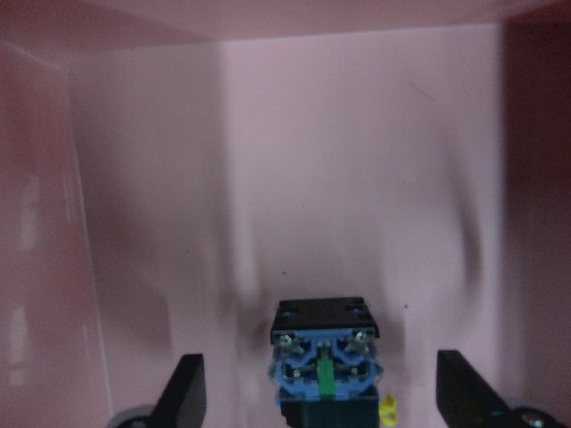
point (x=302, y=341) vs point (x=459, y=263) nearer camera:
point (x=302, y=341)
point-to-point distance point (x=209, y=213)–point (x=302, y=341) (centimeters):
6
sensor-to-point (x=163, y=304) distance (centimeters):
16
